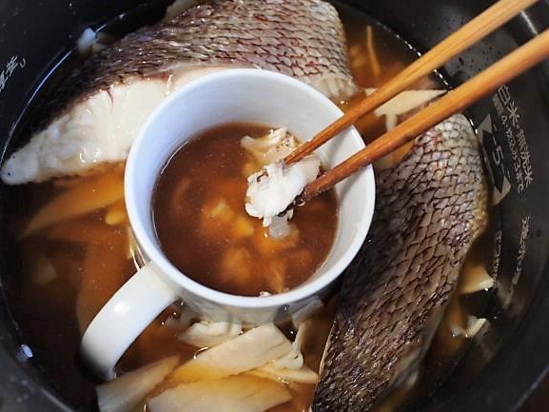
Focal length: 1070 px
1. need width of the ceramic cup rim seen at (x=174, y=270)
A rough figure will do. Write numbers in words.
Three inches.
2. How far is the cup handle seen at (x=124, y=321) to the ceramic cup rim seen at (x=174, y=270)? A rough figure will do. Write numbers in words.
One inch.
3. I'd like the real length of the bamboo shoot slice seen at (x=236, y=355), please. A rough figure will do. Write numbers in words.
Two inches.
